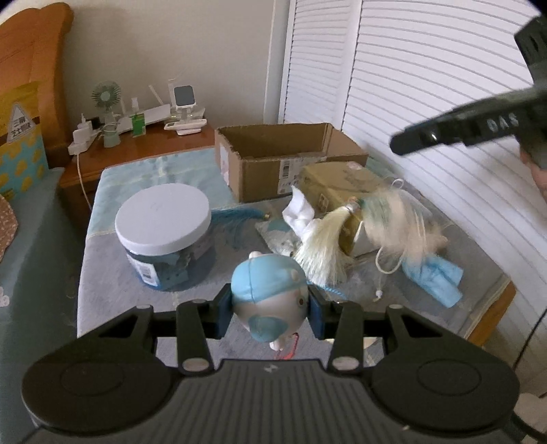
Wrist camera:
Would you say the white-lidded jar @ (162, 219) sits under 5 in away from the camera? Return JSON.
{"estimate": false}
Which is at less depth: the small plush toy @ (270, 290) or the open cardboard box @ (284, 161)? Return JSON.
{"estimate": "small plush toy"}
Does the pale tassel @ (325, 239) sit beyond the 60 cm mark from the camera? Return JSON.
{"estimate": false}
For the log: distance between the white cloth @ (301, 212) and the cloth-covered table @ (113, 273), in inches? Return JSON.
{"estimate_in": 9.0}
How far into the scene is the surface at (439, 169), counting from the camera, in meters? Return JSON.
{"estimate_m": 0.401}
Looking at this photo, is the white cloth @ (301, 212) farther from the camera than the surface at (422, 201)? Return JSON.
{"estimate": false}
